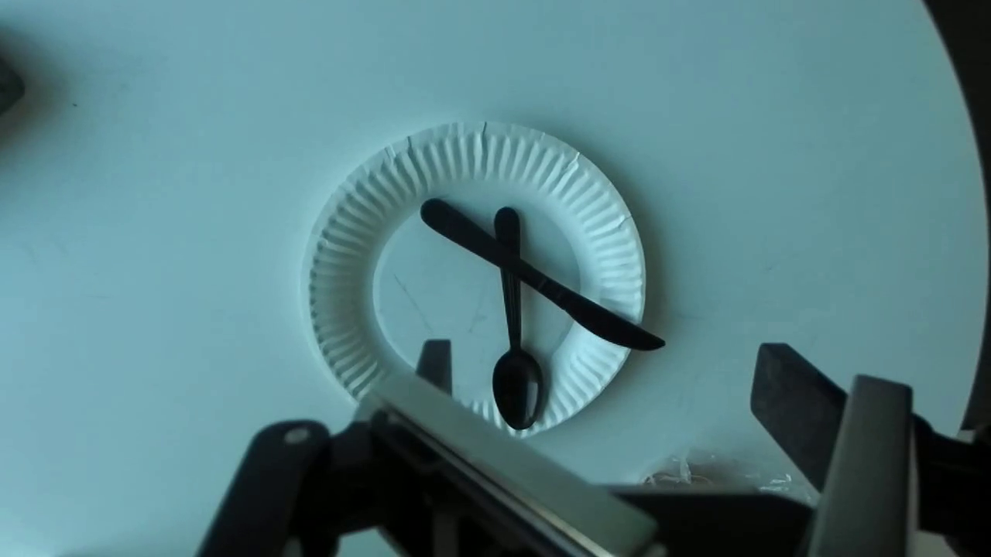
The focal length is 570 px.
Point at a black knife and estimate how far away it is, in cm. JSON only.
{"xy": [607, 326], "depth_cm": 38.0}
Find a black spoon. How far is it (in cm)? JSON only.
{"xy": [517, 376], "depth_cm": 39.7}
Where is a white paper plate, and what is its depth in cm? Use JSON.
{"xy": [400, 291], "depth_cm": 37.7}
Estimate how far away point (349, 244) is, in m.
0.353
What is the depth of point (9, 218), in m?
0.337
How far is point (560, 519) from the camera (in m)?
0.078
